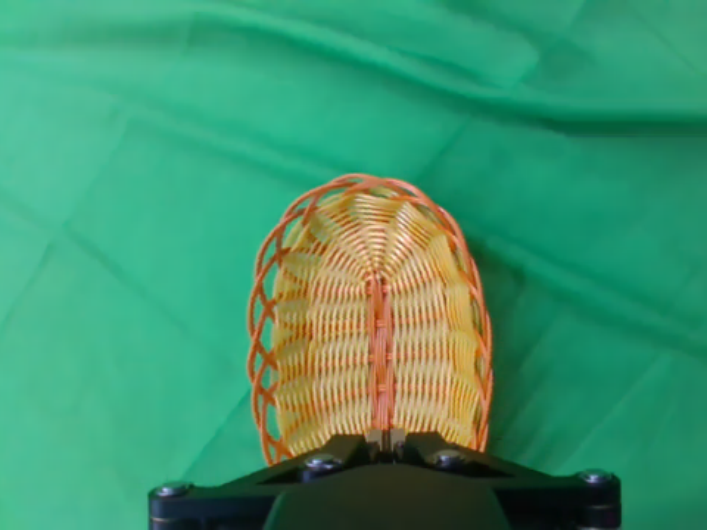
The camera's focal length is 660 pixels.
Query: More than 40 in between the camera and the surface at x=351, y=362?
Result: No.
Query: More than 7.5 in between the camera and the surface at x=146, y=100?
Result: Yes.
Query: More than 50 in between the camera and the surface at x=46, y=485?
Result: No.
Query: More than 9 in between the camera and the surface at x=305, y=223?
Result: Yes.
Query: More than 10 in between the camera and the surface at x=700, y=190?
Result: Yes.
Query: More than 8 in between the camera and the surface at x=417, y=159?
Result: Yes.
